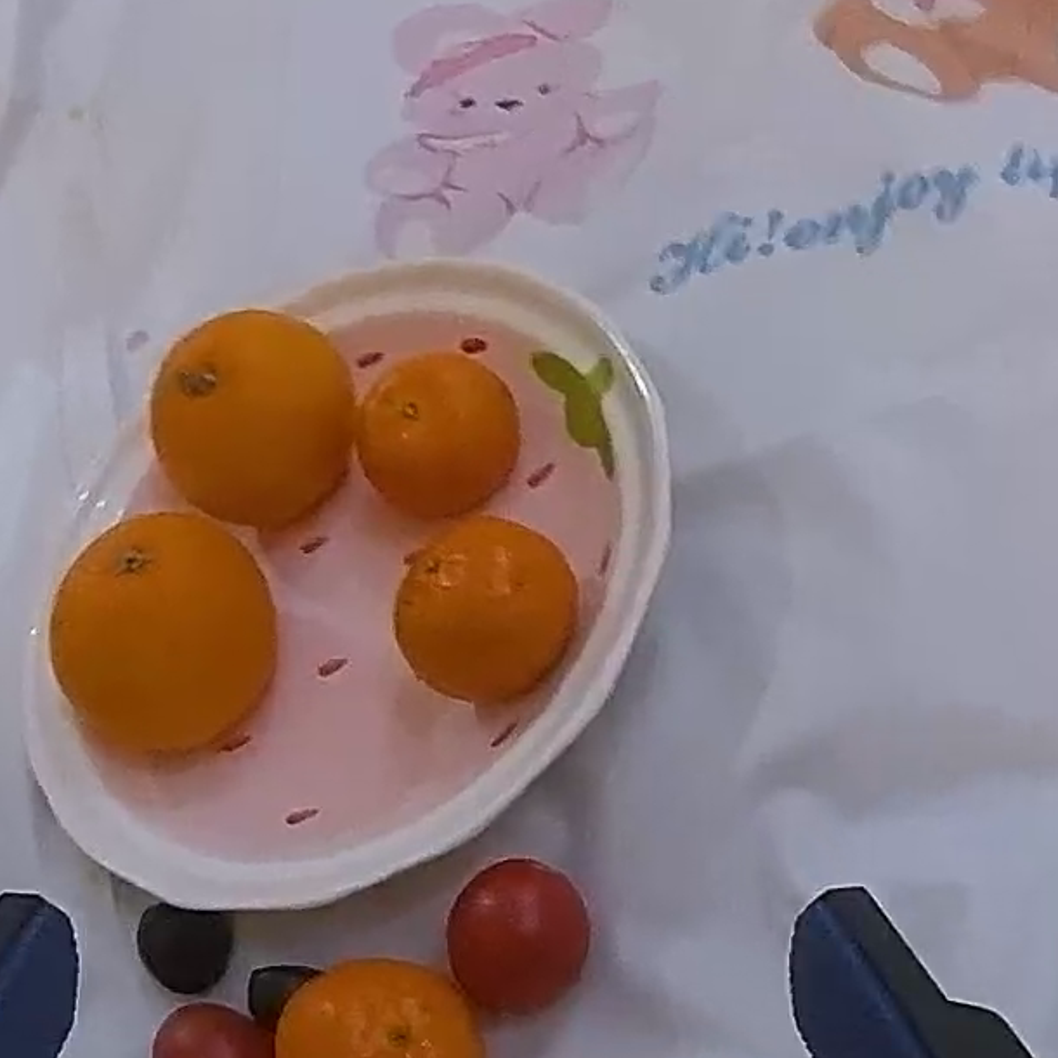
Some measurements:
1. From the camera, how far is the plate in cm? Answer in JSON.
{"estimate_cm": 26.9}
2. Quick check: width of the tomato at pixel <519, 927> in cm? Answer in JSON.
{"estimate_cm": 3.0}
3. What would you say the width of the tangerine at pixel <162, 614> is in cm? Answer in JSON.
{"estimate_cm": 6.1}
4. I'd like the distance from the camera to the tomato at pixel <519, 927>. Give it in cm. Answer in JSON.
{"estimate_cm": 21.2}
